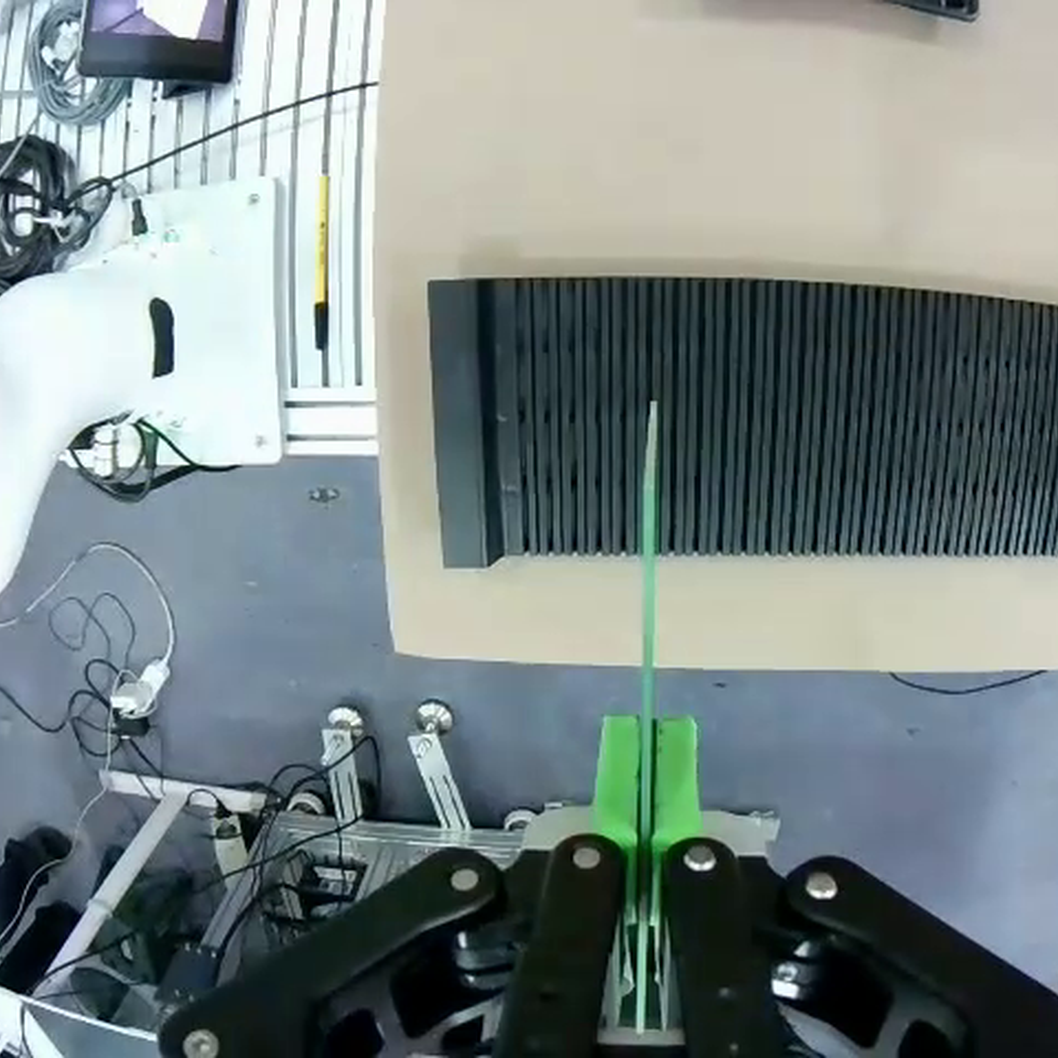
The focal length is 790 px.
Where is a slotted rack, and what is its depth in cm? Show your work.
Pixel: (876, 422)
Edge pixels: (793, 279), (794, 553)
Size in the image = √((794 - 793)² + (553 - 279)²) = 274 px
True size ≈ 17.7 cm
Depth = focal length × true size / size in the image = 790 × 17.7 / 274 = 51.0 cm
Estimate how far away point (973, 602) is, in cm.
55.2
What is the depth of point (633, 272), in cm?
47.7
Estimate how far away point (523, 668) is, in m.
1.582
